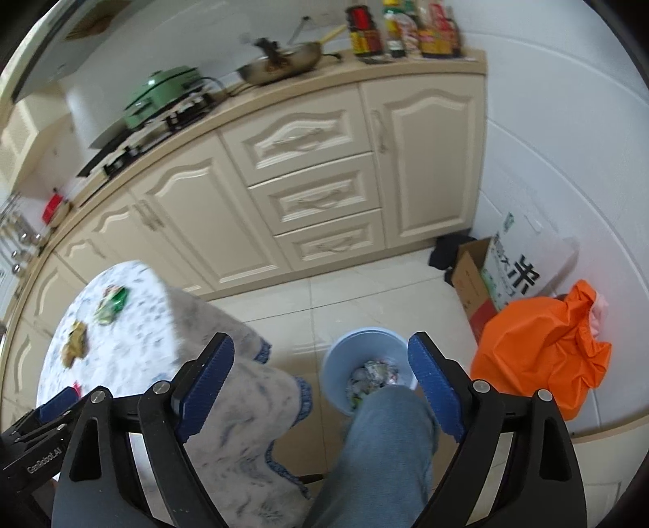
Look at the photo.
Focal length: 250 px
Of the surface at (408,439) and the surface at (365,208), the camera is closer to the surface at (408,439).
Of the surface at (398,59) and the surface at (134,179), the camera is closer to the surface at (398,59).
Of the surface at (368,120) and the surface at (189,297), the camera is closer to the surface at (189,297).
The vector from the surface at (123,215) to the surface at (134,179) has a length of 19cm.
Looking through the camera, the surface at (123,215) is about 73cm away.
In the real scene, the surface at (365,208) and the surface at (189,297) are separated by 67cm, point to point.
